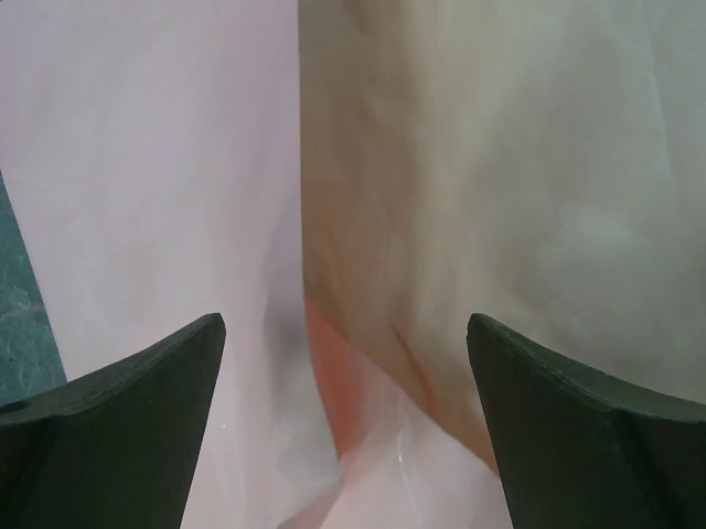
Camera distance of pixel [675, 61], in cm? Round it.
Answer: 12
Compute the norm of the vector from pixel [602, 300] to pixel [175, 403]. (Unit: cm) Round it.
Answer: 14
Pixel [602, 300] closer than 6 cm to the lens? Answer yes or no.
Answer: no
